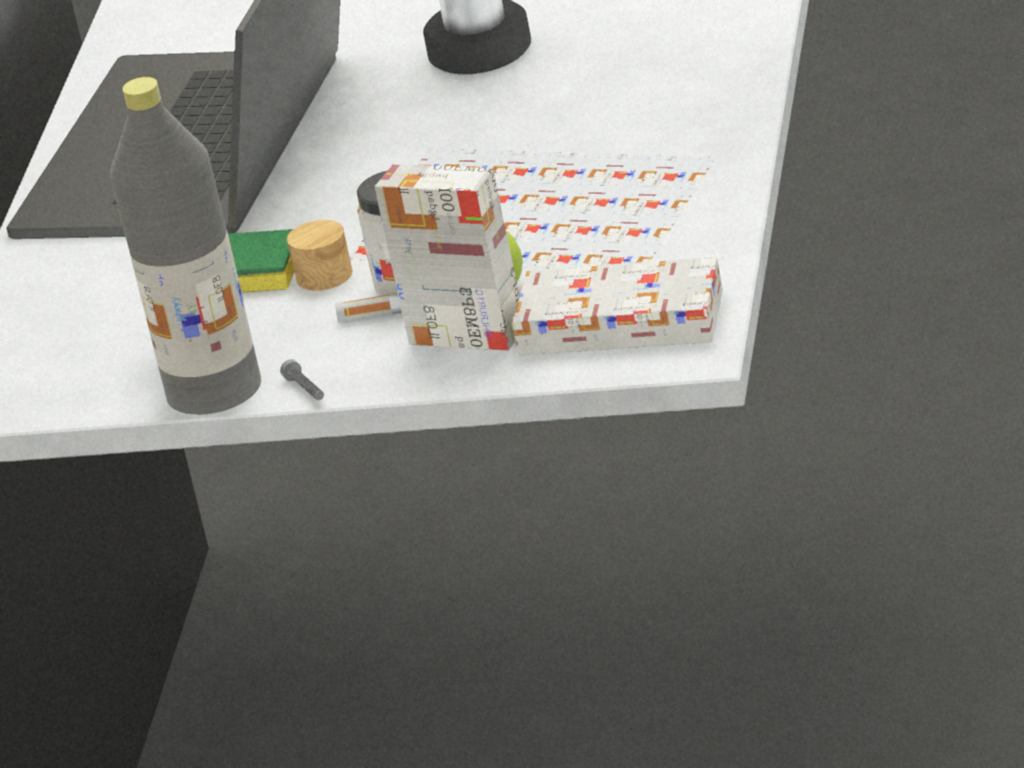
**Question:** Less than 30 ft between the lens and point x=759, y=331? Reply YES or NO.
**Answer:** YES

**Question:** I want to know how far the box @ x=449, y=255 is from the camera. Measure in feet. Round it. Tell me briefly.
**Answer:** From the lens, the box @ x=449, y=255 is about 13 ft away.

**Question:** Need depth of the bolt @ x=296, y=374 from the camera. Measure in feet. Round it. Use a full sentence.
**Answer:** From the look of it, the bolt @ x=296, y=374 is 13 ft from the camera.

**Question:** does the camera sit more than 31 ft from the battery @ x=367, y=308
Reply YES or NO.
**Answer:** NO

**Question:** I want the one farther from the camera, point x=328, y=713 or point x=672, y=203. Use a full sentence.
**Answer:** Between point x=328, y=713 and point x=672, y=203, the one lying at greater depth is point x=328, y=713.

